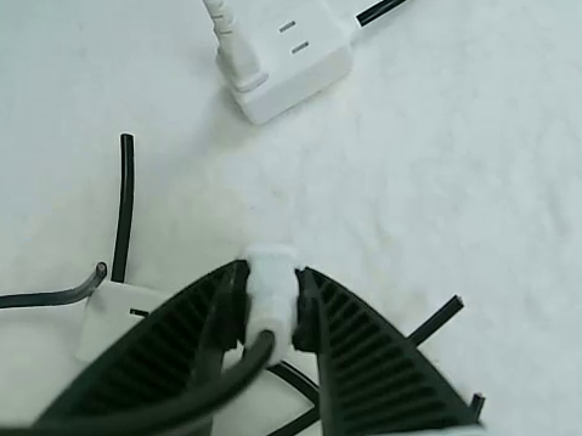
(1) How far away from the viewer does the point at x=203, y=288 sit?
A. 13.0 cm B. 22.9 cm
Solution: A
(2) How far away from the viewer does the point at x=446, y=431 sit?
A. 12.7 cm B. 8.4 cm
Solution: B
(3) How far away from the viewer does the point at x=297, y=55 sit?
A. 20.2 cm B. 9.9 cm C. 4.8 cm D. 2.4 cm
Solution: A
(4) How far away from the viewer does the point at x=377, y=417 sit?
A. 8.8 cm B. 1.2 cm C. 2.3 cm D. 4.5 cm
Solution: A
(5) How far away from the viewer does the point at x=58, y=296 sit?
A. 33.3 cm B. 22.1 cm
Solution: B
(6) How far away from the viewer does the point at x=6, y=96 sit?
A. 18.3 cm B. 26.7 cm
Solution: B
